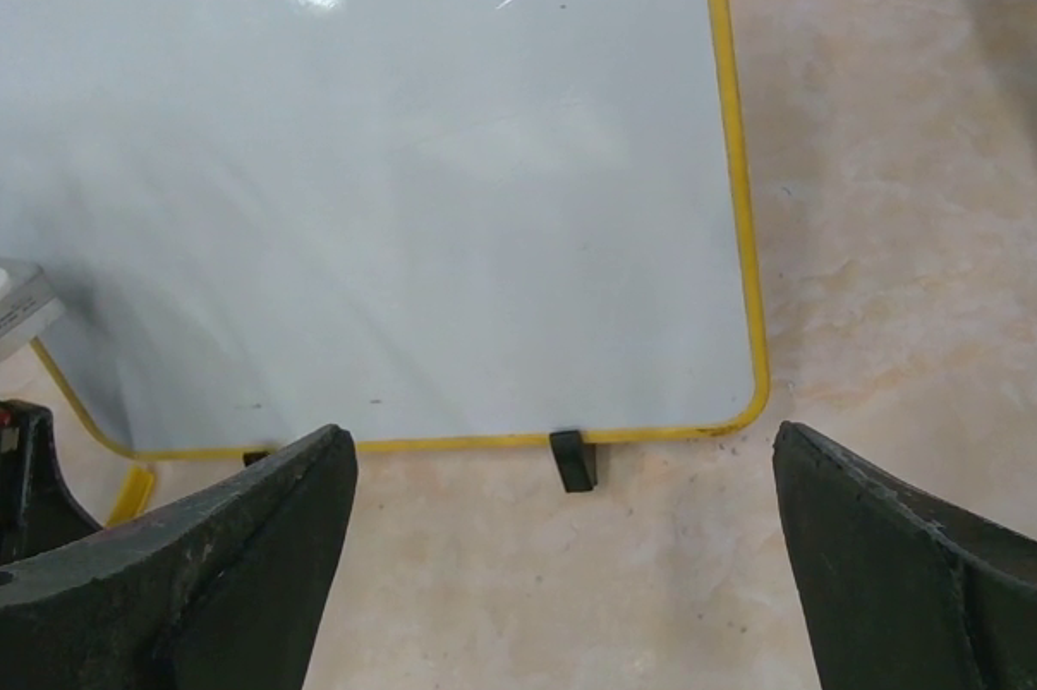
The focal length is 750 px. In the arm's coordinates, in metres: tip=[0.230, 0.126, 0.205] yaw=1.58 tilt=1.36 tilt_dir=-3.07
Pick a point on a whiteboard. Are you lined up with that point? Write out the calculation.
Whiteboard: at (344, 143)
Where the gripper would land, going straight down: (687, 591)
Gap right in the picture ≈ -0.102 m
Gap up in the picture ≈ 0.142 m
Picture right, in the arm's axes = (cos(yaw), sin(yaw)) = (cos(1.58), sin(1.58)) = (-0.009, 1.000)
Picture up, in the arm's axes = (-sin(yaw), cos(yaw)) = (-1.000, -0.009)
Move = gap right · picture right + gap up · picture up = -0.102 · (-0.009, 1.000) + 0.142 · (-1.000, -0.009) = (-0.141, -0.103) m
Target = tip + move = (0.230, 0.126) + (-0.141, -0.103) = (0.089, 0.023) m
Distance to move = √((-0.141)² + (-0.103)²) = 0.175 m
Lined up (within 0.02 m)? 0.175 ≥ 0.02, so no
